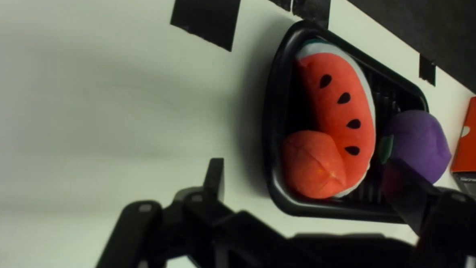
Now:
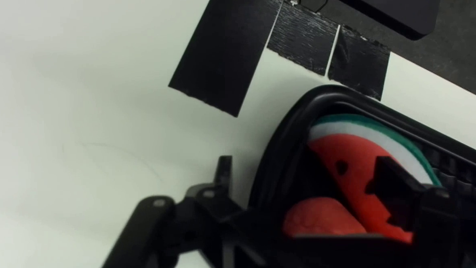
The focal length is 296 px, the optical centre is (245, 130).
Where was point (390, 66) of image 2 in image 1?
[332, 2]
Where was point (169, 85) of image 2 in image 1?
[171, 23]
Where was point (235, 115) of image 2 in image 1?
[229, 49]
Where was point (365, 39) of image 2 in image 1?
out of view
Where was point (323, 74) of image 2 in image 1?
[289, 10]
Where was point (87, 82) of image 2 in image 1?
[93, 21]
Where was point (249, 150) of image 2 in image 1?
[244, 80]
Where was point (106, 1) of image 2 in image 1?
out of view
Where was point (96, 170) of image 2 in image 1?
[123, 111]
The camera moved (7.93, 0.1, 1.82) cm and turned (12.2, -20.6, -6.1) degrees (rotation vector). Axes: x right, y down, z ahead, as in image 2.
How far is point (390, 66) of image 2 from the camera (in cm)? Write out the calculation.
Same point in image 1: (332, 2)
Lens distortion: small
Without the rotation = (332, 2) rotated by (-12.2, 20.6, 6.1) degrees = (469, 71)
Disparity in x = 469 - 390 = 79 px
Pixels from centre = 469 - 245 = 224 px
Depth = (focal length · move right - pixels from centre · move ahead) / disparity = (296 · 7.93 - 224 · 1.82) / 79 = (2347.28 - 407.68) / 79 = 1939.6 / 79 = 24.6 cm
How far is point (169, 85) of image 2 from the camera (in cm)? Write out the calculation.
Same point in image 1: (171, 23)
Lens distortion: small
Without the rotation = (171, 23) rotated by (-12.2, 20.6, 6.1) degrees = (288, 91)
Disparity in x = 288 - 169 = 119 px
Pixels from centre = 288 - 245 = 43 px
Depth = (focal length · move right - pixels from centre · move ahead) / disparity = (296 · 7.93 - 43 · 1.82) / 119 = (2347.28 - 78.26) / 119 = 2269.02 / 119 = 19.1 cm
